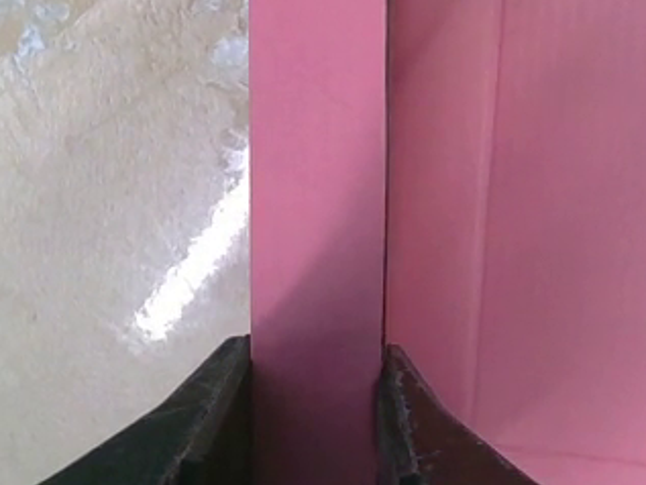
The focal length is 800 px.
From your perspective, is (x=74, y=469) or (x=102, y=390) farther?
(x=102, y=390)

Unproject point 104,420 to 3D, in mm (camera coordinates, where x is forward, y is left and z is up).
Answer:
(228, 61, -50)

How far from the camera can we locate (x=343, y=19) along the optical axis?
116 millimetres

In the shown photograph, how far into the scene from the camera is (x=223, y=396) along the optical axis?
0.11 m

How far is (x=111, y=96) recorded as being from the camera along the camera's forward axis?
207mm

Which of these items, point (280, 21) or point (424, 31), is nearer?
point (280, 21)

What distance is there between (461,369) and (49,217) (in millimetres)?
117

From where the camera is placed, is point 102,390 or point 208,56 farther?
point 102,390

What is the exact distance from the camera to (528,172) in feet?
0.61

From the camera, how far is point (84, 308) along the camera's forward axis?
22.2cm

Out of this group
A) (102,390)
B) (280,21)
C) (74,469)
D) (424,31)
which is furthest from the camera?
(102,390)

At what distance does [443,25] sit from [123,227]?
9.8 centimetres

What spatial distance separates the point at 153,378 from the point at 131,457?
0.14 m

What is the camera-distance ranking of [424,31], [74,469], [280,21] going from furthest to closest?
1. [424,31]
2. [280,21]
3. [74,469]

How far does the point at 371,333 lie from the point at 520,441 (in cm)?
9.4

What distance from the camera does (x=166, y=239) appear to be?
0.697 feet

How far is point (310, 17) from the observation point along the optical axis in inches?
4.62

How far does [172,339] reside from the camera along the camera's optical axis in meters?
0.22

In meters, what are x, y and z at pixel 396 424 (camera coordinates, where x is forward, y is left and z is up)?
(0.101, -0.009, -0.023)

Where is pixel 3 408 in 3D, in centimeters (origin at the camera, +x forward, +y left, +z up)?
(23.4, 9.2, -4.8)

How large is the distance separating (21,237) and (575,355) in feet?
0.49

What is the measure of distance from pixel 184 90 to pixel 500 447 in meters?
0.12

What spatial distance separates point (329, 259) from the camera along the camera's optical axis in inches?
4.88
